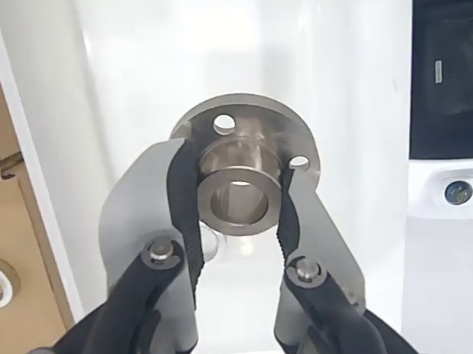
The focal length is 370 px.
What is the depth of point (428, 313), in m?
1.24
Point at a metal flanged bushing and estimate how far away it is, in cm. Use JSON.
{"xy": [246, 141], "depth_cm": 12.2}
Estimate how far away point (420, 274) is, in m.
1.18
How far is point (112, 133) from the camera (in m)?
0.30
